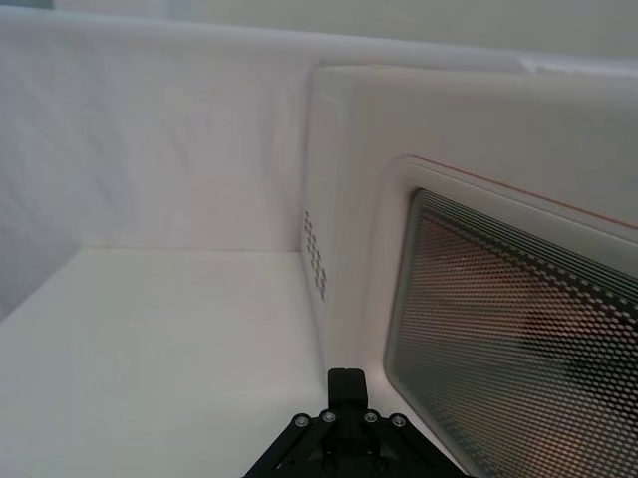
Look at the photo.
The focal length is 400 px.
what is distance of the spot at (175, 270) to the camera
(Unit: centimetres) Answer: Its depth is about 51.3 centimetres.
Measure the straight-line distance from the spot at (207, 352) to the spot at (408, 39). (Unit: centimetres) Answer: Roughly 52.7 centimetres.
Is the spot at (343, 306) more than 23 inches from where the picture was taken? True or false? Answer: False
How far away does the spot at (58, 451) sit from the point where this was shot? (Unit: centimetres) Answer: Maybe 27.8 centimetres.
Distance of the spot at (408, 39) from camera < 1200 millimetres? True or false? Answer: True
